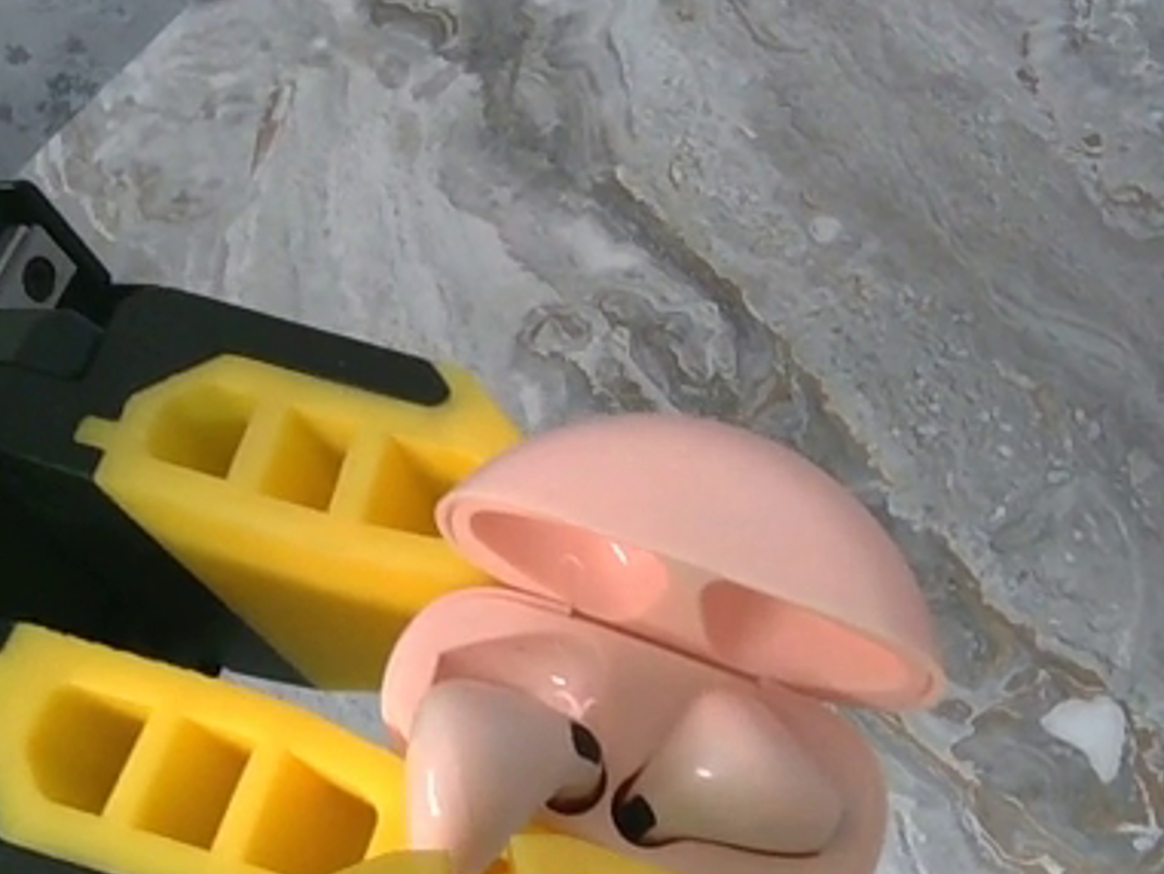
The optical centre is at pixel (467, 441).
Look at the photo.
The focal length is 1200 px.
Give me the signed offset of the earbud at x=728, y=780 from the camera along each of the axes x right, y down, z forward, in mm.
(22, 29, 101)
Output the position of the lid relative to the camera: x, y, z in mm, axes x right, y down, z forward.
(18, 7, 96)
